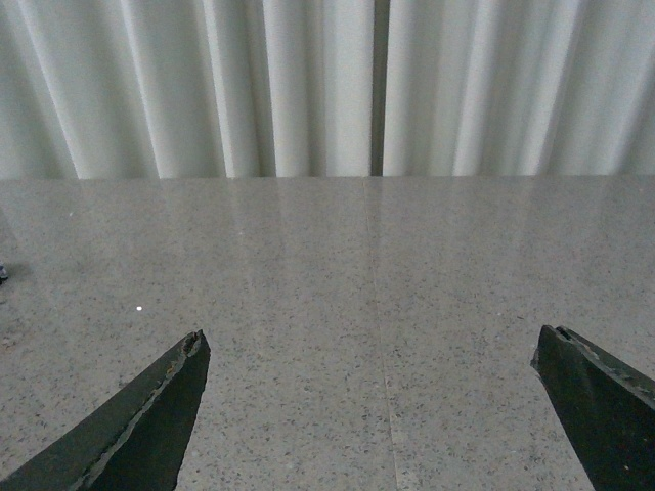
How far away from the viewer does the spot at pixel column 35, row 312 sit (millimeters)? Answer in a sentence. From the viewpoint of this photo, the spot at pixel column 35, row 312 is 364 millimeters away.
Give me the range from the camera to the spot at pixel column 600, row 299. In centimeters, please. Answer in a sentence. Along the camera's viewing axis, the spot at pixel column 600, row 299 is 37.4 centimeters out.
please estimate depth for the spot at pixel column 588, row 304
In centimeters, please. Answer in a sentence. The depth of the spot at pixel column 588, row 304 is 36.7 centimeters.
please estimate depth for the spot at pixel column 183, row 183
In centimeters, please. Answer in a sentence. The spot at pixel column 183, row 183 sits 63.6 centimeters from the camera.
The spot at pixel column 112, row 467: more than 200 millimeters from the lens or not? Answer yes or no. no
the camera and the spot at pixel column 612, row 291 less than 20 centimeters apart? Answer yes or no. no
